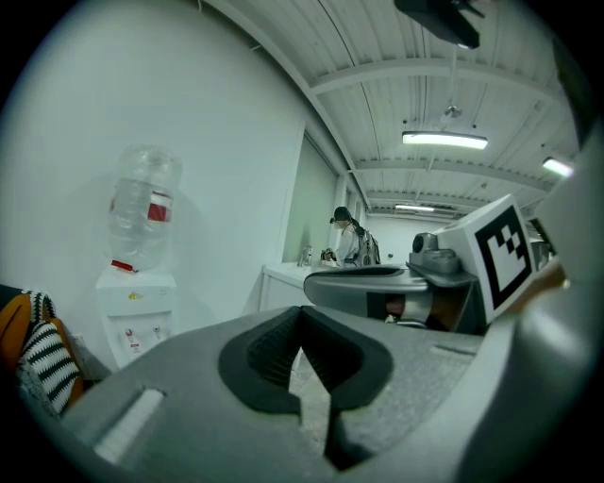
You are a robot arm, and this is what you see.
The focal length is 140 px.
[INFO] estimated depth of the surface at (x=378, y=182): 3.329 m
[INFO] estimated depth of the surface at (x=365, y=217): 4.604 m
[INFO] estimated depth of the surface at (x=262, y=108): 0.947 m
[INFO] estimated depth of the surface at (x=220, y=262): 0.868 m
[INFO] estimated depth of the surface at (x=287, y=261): 1.716 m
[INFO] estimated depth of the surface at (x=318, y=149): 2.085 m
